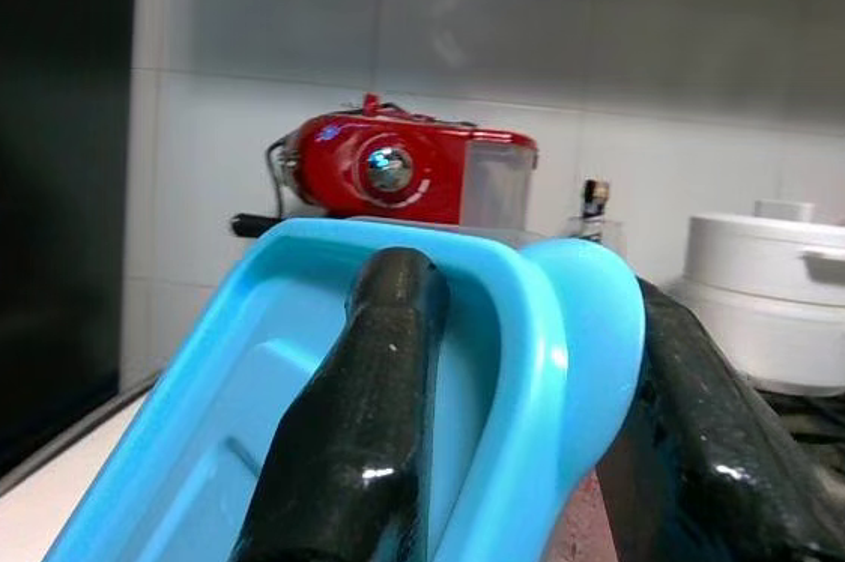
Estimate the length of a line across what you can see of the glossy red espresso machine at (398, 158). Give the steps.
Real size ≈ 30.8 cm
Endpoints: (266, 152), (534, 166)
Apparent size = sqrt((534 - 266)^2 + (166 - 152)^2) = 268 px
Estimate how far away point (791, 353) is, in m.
0.587
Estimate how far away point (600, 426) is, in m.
0.071
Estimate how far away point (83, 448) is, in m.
0.431
